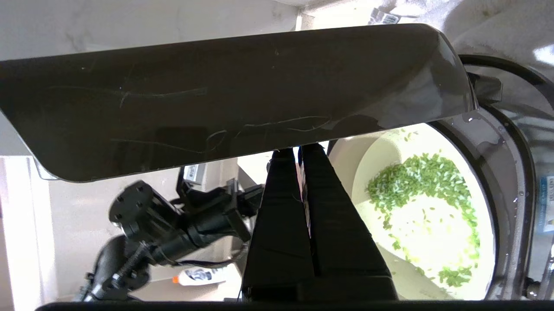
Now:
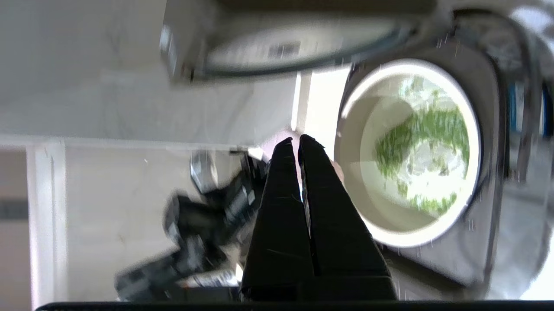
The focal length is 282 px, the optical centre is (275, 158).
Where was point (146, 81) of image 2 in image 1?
hidden
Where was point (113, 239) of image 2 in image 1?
[102, 231]
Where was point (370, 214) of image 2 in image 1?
hidden
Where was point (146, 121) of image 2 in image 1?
hidden
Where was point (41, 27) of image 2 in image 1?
out of view
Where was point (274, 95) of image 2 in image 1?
hidden
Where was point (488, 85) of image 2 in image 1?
[512, 175]
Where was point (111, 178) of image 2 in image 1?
hidden
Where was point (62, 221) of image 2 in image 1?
[46, 215]
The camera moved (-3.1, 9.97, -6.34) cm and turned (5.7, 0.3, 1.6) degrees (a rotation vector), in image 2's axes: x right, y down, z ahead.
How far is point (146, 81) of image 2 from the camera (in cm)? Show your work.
Match in image 1: hidden, so can't triangulate
Depth by eye ≈ 70.3 cm
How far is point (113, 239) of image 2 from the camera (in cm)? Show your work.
Match in image 1: (102, 231)
Lens distortion: small
Corrected for the turn = (102, 231) rotated by (-5.7, -0.3, -1.6) degrees = (97, 267)
Parallax in y = 267 − 239 = 28 px
Pixels from centre = 267 − 158 = 109 px
Depth = (focal length × move down − pixels from centre × move ahead) ÷ parallax = (282 × 9.97 − 109 × (-6.34)) ÷ 28 = (2811.54 − (-691.06)) ÷ 28 = 3502.6 ÷ 28 = 125.1 cm
